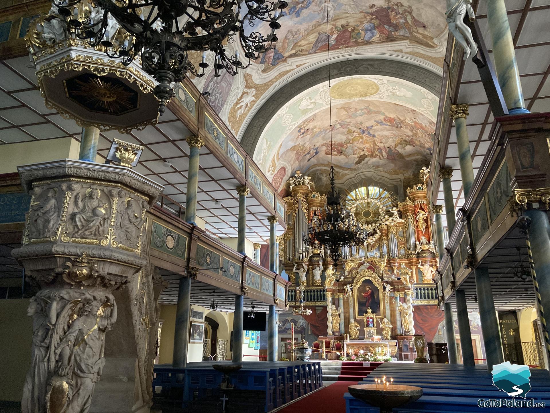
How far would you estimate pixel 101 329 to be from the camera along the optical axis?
14.9 ft

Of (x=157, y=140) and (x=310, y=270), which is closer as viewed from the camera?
(x=157, y=140)

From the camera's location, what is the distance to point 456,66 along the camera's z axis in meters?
7.88

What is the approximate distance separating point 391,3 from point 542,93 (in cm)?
700

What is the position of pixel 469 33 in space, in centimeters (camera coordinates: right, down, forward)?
(299, -266, 626)

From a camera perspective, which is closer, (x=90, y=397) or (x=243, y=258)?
(x=90, y=397)

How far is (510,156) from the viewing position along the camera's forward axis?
4.70m

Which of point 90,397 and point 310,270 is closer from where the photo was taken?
point 90,397

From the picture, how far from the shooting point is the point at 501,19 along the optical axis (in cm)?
559

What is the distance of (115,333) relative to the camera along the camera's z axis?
549 centimetres

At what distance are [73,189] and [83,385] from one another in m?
2.07

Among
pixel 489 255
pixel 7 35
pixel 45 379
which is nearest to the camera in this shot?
pixel 45 379

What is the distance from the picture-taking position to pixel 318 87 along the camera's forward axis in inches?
705

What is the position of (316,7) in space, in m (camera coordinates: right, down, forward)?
(1.52, -7.18, 14.68)

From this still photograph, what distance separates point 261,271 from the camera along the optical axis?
596 inches

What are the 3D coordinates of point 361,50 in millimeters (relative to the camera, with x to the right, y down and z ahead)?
(3601, -6469, 16891)

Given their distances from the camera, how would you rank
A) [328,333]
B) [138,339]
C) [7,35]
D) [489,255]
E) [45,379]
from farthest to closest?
[328,333], [7,35], [489,255], [138,339], [45,379]

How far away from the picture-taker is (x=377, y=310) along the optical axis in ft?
69.9

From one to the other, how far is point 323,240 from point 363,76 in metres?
8.03

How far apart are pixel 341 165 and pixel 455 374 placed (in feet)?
65.4

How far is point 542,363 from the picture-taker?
16047 mm

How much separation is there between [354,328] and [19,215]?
17.4 metres

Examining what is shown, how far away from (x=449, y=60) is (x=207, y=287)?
8916mm
